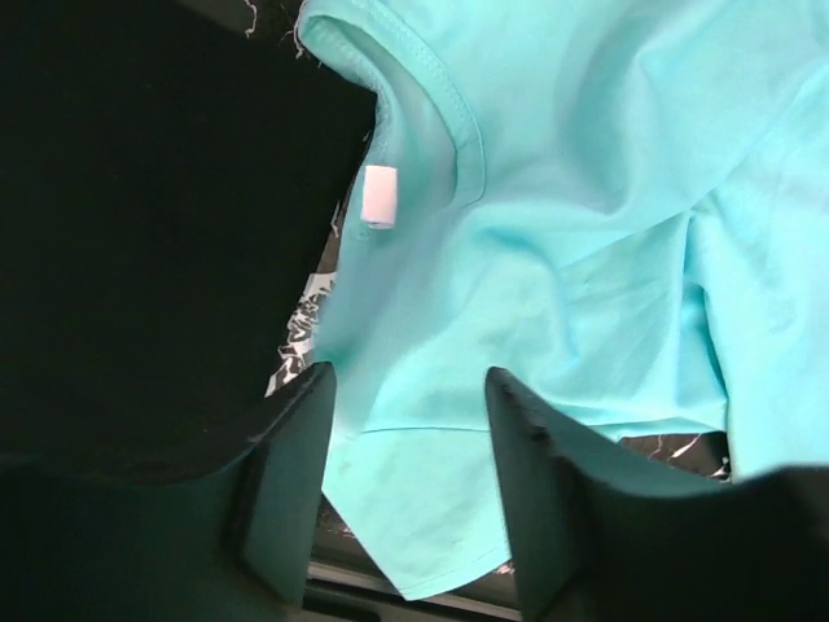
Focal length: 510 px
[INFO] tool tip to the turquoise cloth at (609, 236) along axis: 0.12 m
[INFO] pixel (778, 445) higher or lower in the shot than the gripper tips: lower
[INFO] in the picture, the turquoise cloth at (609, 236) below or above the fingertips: above
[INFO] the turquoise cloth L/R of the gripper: right
